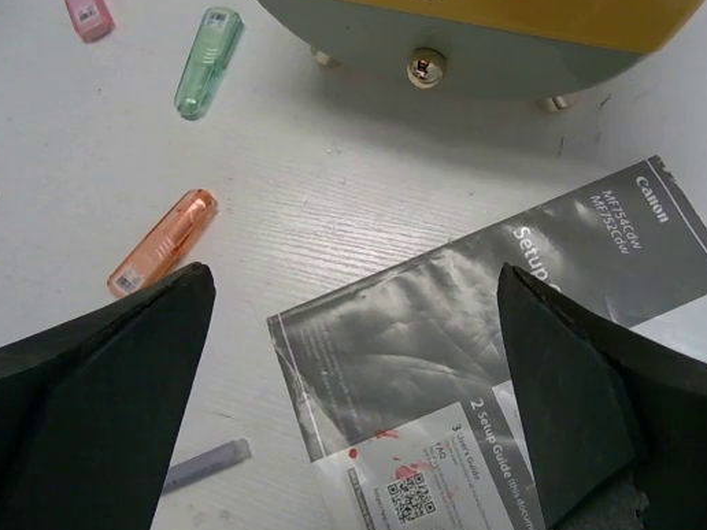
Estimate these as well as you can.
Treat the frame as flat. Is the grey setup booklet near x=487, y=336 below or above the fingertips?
below
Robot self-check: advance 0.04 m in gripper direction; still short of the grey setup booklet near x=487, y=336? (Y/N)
Y
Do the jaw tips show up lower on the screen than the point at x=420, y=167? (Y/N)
Y
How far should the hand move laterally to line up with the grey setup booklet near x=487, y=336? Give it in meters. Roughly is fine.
right 0.07
